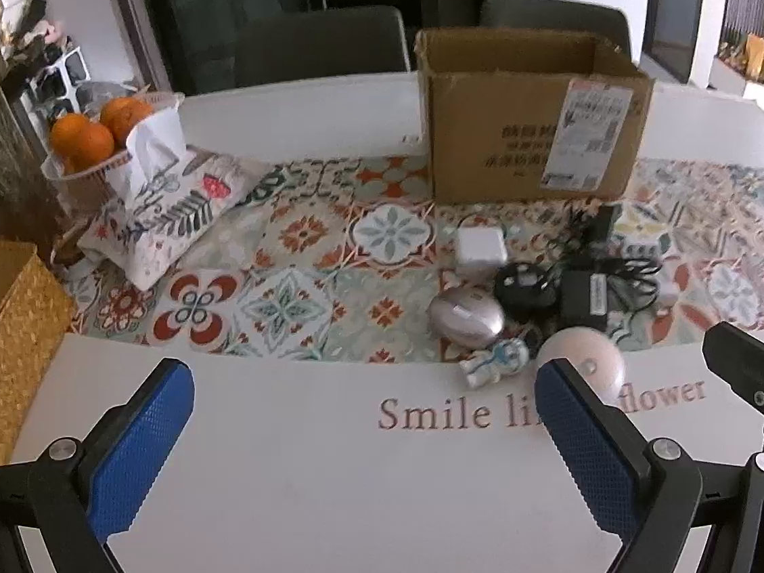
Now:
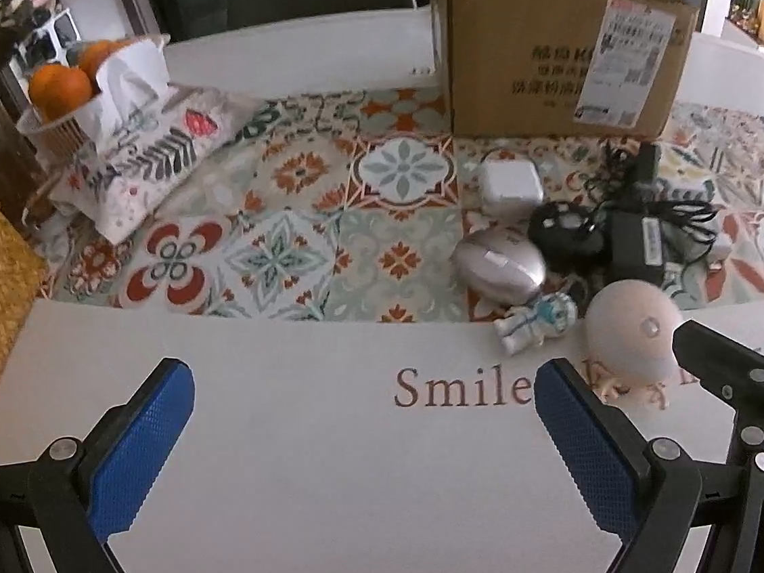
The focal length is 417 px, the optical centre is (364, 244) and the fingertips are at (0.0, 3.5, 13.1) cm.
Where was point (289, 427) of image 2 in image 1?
[292, 444]
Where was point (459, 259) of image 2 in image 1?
[433, 312]
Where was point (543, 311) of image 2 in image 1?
[499, 354]
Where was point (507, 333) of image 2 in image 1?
[470, 372]
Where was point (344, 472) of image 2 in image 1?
[337, 480]
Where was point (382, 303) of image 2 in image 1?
[370, 346]
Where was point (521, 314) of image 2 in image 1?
[481, 357]
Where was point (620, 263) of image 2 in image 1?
[568, 313]
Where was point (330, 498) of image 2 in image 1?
[324, 500]
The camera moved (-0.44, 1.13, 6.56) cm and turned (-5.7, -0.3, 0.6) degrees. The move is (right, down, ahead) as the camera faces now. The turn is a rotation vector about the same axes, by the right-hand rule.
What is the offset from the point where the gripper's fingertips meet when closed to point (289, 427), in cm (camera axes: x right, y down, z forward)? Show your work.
Match in image 1: (292, 444)
Lens distortion: too large to triangulate
Depth by eye ≈ 23.0 cm
Right of the camera ≈ -4.5 cm
Down from the camera ≈ 10.9 cm
Offset = (right, down, depth) - fingertips = (-4.5, 10.9, 23.0) - (0.0, 3.5, 13.1) = (-4.5, 7.4, 9.9) cm
Between the fingers? no
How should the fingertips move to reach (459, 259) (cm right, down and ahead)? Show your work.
Match in image 1: (433, 312)
Lens distortion: small
With the camera's turn undone = (433, 312) rotated by (5.7, 0.3, -0.6) degrees = (435, 269)
Shift in x = 435 - 459 = -24 px
Pixels from centre = 435 - 364 = 71 px
Depth = (focal length · move right - pixels from centre · move ahead) / shift = (417 · (-0.44) - 71 · 6.56) / (-24) = (-183.48 - 465.76) / (-24) = -649.24 / (-24) = 27.1 cm
Right of the camera ≈ 6.3 cm
Down from the camera ≈ 1.0 cm
Offset = (right, down, depth) - fingertips = (6.3, 1.0, 27.1) - (0.0, 3.5, 13.1) = (6.3, -2.5, 14.0) cm
Between the fingers? no
